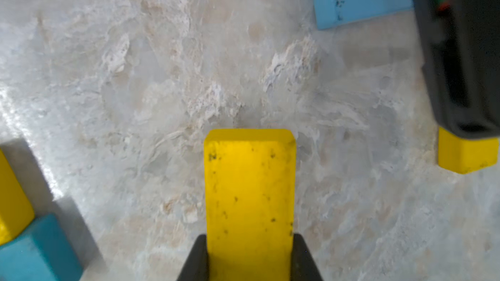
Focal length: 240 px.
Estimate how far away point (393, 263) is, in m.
0.15
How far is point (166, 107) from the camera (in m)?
0.10
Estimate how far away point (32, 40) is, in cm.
8.9
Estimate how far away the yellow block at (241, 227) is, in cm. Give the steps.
Actual span ≈ 2.8 cm
Endpoints: (207, 227), (292, 227)
Span in the image = 292 − 207 = 85 px
Distance from the camera = focal length × actual span / span in the image = 240 × 2.8 / 85 = 7.9 cm
